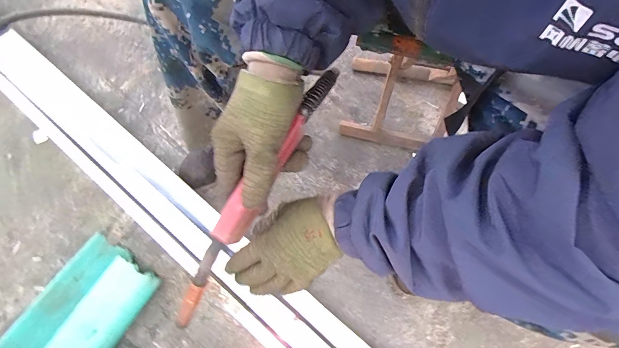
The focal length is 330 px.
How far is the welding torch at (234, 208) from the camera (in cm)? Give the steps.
Opposite edges: (332, 68), (177, 316)
Real size: about 31.8 cm
Size in pixels = sqrt((332 - 177)^2 + (316 - 68)^2) = 292 px
Depth = focal length * real size / size in pixels = 330 * 31.8 / 292 = 35.9 cm
